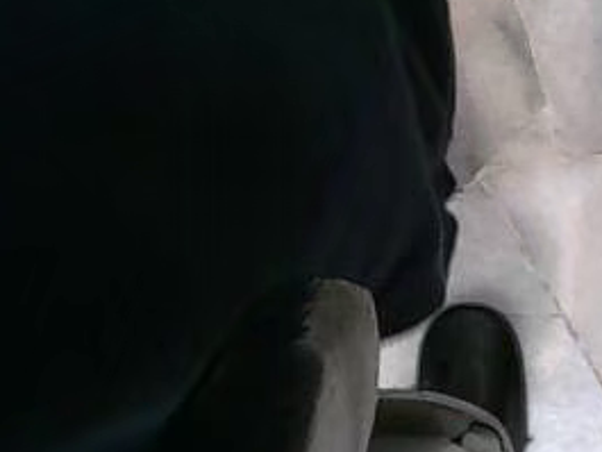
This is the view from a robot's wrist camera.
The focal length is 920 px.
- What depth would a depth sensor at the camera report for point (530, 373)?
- 60.6 centimetres
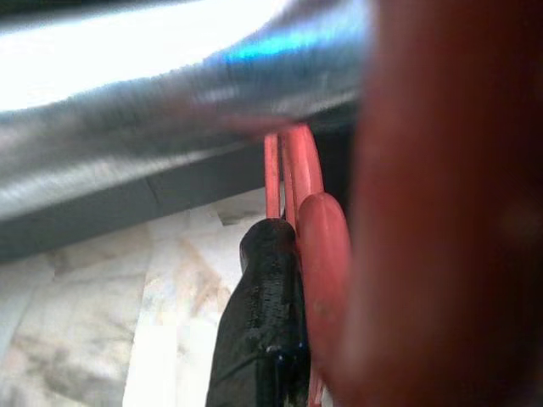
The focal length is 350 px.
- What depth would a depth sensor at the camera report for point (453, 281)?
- 7.4 centimetres
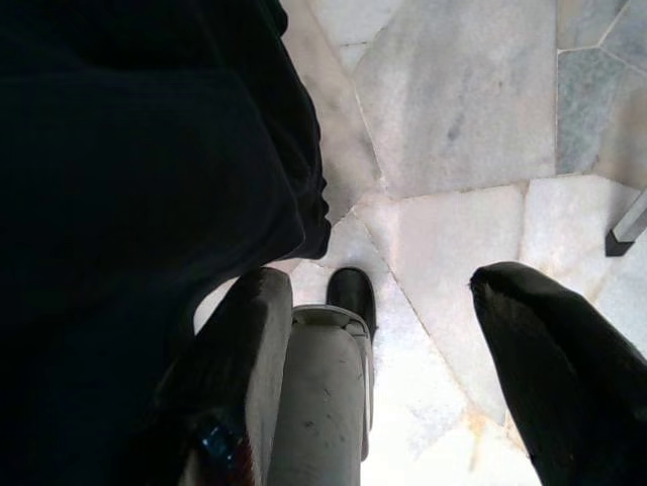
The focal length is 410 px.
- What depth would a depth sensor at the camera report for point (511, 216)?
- 58.9 centimetres
